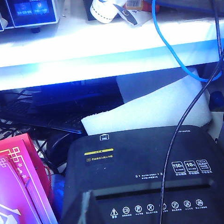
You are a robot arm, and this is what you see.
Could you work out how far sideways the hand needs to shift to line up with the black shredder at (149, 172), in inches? 3.6 in right
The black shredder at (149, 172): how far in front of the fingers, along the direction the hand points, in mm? 236 mm
